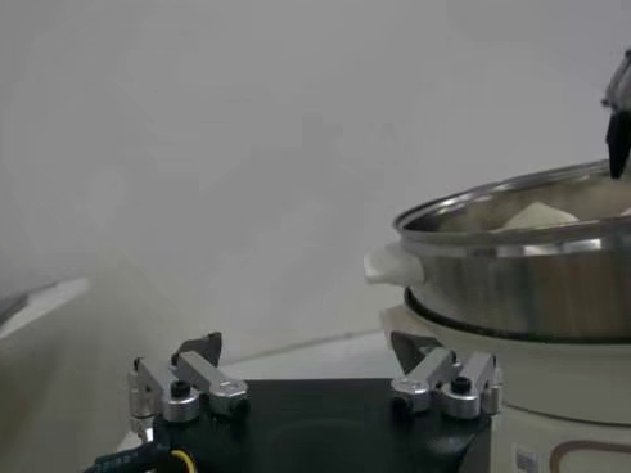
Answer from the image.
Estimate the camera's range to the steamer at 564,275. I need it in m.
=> About 0.250 m.
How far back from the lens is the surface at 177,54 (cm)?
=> About 65.2 cm.
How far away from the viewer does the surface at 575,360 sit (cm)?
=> About 26.2 cm.
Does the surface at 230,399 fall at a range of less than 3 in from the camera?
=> Nope.
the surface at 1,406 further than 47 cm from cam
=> Yep.
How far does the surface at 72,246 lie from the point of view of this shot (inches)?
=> About 27.5 in.
